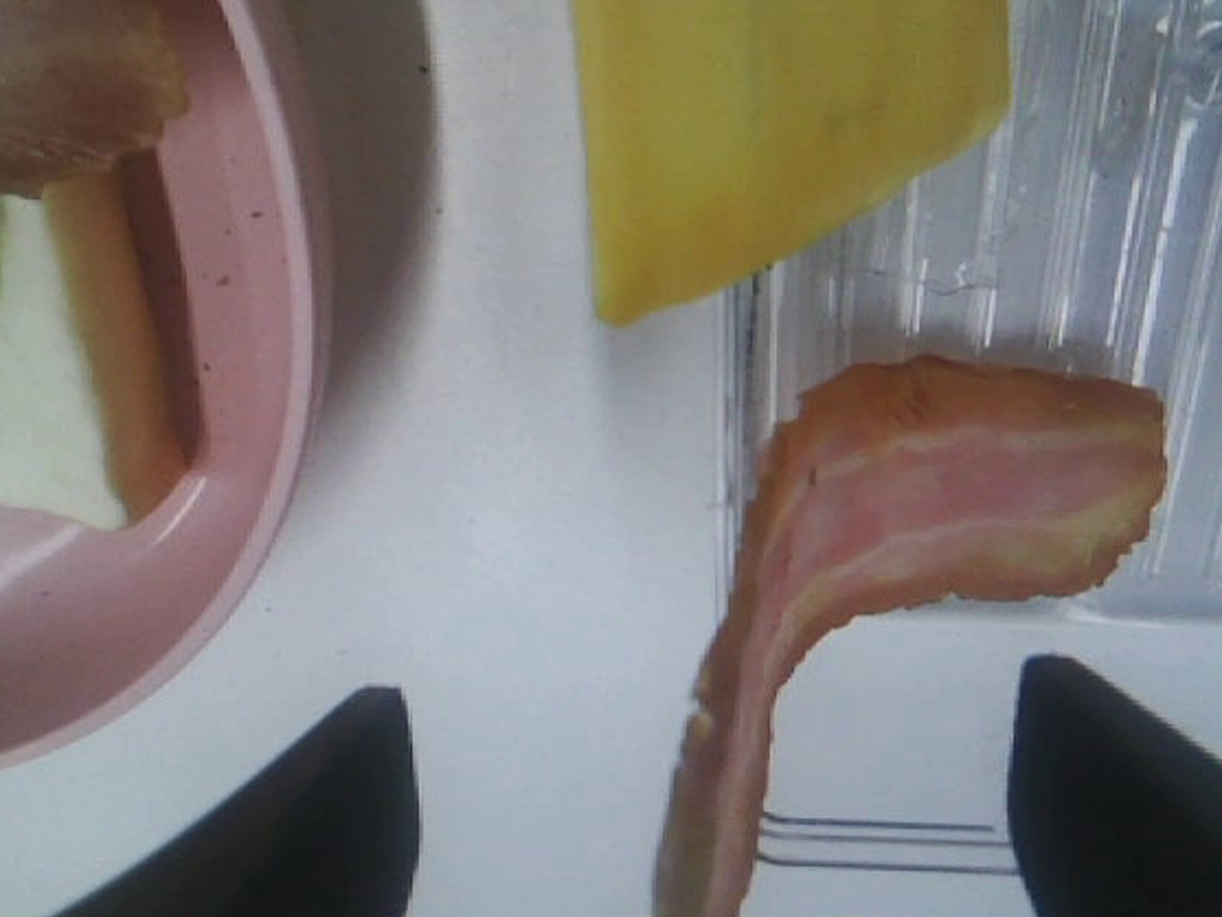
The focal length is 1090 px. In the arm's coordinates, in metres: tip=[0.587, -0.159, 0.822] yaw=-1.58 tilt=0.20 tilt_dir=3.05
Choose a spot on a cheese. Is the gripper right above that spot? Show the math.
Cheese: at (782, 112)
Spot straight below the gripper: (693, 402)
Gap right in the picture ≈ 0.007 m
Gap up in the picture ≈ 0.062 m
Picture right, in the arm's axes = (cos(yaw), sin(yaw)) = (cos(-1.58), sin(-1.58)) = (-0.009, -1.000)
Picture up, in the arm's axes = (-sin(yaw), cos(yaw)) = (1.000, -0.009)
Move = gap right · picture right + gap up · picture up = 0.007 · (-0.009, -1.000) + 0.062 · (1.000, -0.009) = (0.062, -0.008) m
New position = tip + move = (0.587, -0.159) + (0.062, -0.008) = (0.649, -0.167) m
Distance to move = √(0.062² + (-0.008)²) = 0.063 m
Lined up (within 0.02 m)? 0.063 ≥ 0.02, so no
